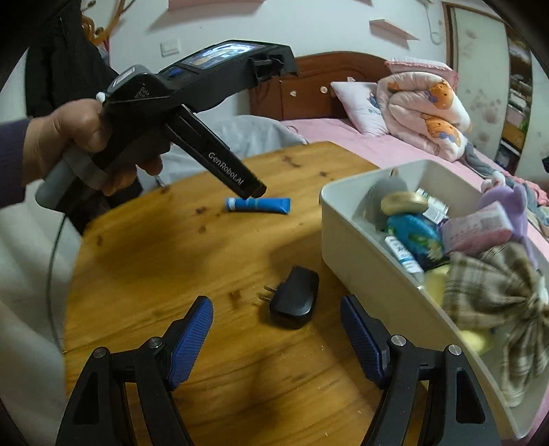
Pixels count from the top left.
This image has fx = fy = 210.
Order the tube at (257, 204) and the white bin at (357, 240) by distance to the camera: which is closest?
The white bin.
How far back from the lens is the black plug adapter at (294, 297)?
19.1cm.
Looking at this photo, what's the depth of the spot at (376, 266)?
15.4cm.
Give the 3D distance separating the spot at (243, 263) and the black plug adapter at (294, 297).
8.4cm.
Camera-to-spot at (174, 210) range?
34.0cm.
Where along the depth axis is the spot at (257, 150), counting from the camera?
71.6cm.
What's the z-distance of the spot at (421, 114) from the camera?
77.0cm.
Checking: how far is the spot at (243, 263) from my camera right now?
24.8cm.
